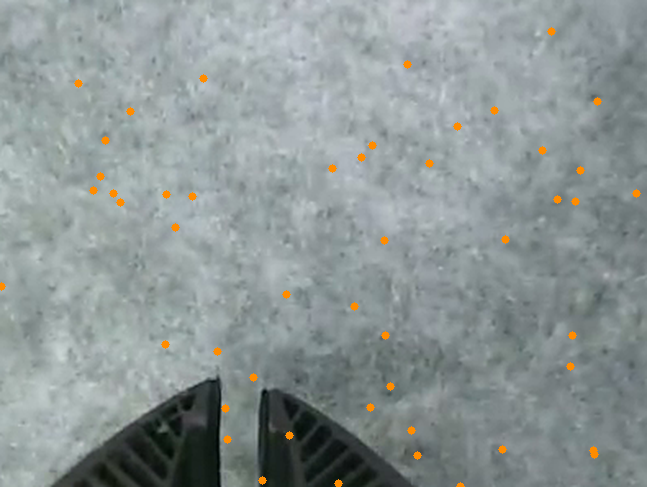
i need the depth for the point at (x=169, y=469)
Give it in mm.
109 millimetres
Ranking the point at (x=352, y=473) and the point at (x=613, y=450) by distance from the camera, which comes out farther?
the point at (x=613, y=450)
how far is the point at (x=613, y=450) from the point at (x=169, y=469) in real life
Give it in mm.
96 millimetres
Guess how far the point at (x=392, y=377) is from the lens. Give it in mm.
157 millimetres
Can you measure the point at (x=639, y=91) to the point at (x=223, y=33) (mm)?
92 millimetres
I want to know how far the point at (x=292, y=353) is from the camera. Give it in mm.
157 millimetres
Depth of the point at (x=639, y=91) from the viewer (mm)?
167 millimetres
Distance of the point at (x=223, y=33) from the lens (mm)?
168 millimetres
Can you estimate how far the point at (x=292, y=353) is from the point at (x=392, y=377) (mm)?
22 millimetres
